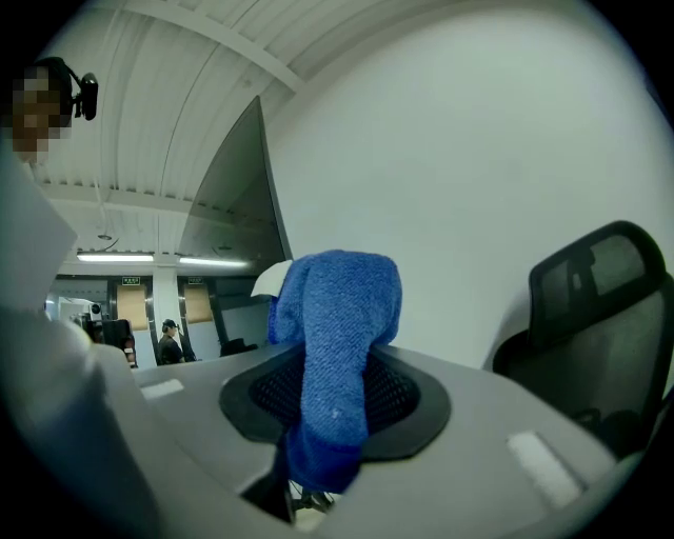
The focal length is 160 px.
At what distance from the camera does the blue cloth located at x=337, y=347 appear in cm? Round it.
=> I'd estimate 8 centimetres.
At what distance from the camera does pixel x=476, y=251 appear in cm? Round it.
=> I'd estimate 35 centimetres.
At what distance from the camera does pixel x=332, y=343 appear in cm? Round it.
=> I'd estimate 8 centimetres.
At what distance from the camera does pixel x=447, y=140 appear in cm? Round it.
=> I'd estimate 37 centimetres.
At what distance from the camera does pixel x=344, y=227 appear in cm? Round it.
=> I'd estimate 61 centimetres.
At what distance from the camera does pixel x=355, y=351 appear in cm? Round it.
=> I'd estimate 8 centimetres.
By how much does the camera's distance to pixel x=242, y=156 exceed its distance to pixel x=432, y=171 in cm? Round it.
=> Something like 91 centimetres.
